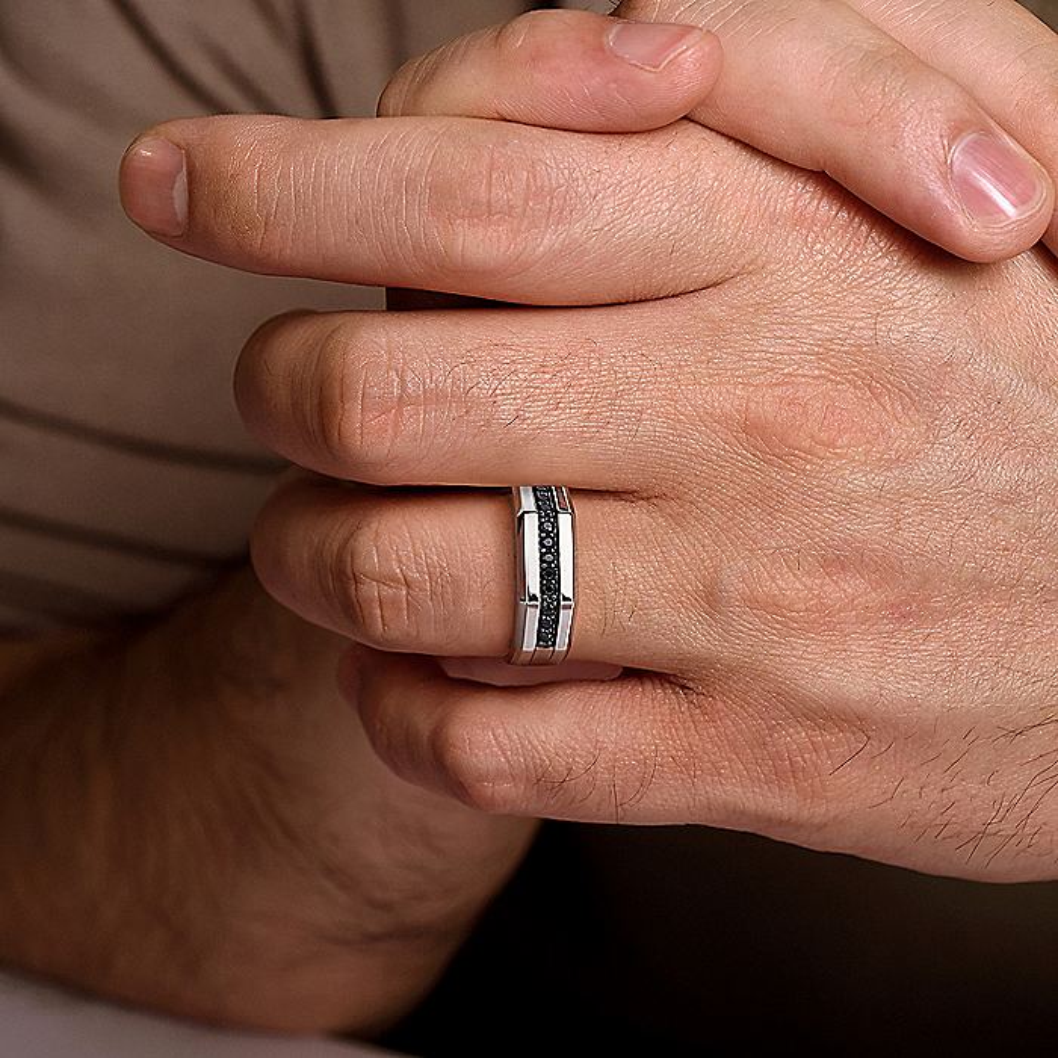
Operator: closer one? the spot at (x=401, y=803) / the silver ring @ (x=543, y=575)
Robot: In this photo, of the spot at (x=401, y=803) and the silver ring @ (x=543, y=575), the one closer to the camera is the silver ring @ (x=543, y=575).
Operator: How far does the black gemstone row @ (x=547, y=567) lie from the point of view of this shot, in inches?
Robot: The estimated depth of the black gemstone row @ (x=547, y=567) from the camera is 11.0 inches.
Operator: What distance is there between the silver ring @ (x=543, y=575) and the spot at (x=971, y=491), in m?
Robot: Between the silver ring @ (x=543, y=575) and the spot at (x=971, y=491), the distance is 0.058 metres.
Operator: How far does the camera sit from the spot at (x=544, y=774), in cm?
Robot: The camera sees the spot at (x=544, y=774) at a depth of 29.7 centimetres.
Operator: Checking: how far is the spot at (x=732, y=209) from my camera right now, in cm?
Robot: Seen from the camera, the spot at (x=732, y=209) lies at a depth of 28.5 centimetres.
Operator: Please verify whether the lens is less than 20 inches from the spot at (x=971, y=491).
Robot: yes
